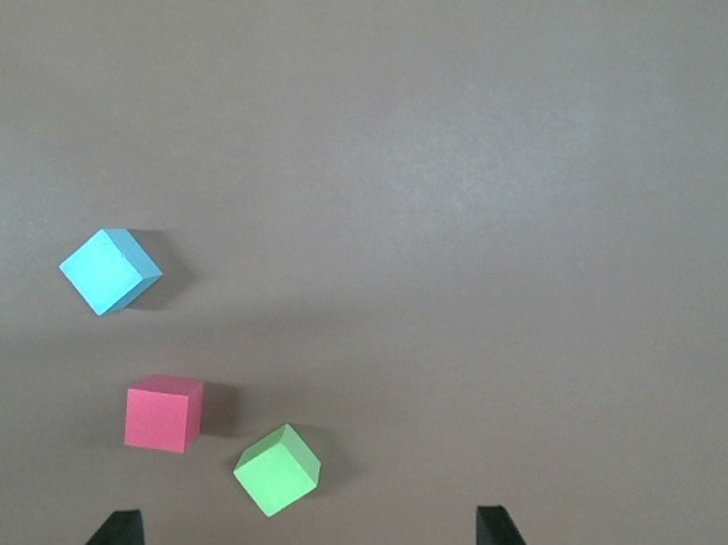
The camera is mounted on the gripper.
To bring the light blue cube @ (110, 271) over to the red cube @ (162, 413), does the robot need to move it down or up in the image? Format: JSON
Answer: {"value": "down"}
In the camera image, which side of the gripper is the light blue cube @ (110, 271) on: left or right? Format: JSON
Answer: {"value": "left"}
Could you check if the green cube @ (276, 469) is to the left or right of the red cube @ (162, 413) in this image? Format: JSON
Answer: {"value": "right"}
